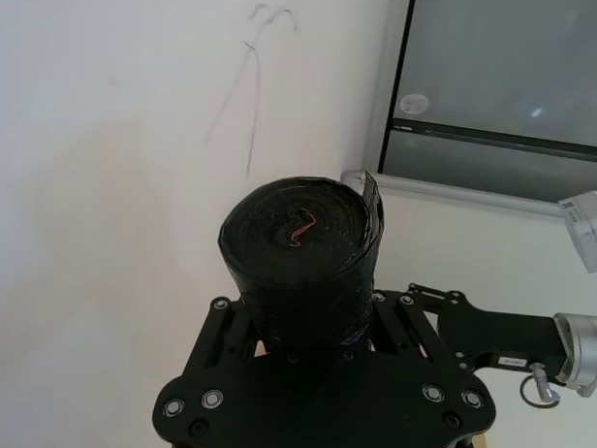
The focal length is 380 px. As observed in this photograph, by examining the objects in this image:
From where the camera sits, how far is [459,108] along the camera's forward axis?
1227mm

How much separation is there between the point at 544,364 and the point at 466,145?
110.9 cm

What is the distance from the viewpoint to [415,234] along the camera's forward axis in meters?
0.835

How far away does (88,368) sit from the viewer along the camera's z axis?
0.197 m

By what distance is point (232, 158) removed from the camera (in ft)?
0.972

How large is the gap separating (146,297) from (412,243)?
2.285ft

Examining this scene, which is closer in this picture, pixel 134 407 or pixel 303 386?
pixel 303 386

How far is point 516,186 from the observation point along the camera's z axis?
129.1 cm

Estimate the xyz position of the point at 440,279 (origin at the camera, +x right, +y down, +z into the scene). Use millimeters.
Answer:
(313, 123, 836)

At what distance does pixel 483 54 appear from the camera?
113.9cm

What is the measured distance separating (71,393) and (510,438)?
2.346ft

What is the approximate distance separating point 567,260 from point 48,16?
3.056 feet

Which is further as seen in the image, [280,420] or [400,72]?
[400,72]

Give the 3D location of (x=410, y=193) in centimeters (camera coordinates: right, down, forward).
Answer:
(24.4, -6.7, 83.0)

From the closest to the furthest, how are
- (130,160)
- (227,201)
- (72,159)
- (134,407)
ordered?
1. (72,159)
2. (130,160)
3. (134,407)
4. (227,201)

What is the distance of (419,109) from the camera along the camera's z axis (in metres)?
1.266

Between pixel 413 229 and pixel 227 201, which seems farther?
pixel 413 229

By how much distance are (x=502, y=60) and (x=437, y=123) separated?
0.256 metres

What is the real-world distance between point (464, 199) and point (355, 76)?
35.3 cm

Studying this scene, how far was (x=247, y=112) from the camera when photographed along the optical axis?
0.992 feet

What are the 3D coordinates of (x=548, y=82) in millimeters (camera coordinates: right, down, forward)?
(754, -426, 1129)

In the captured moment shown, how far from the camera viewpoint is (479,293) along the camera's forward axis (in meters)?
0.825

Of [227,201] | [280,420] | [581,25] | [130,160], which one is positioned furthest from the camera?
[581,25]
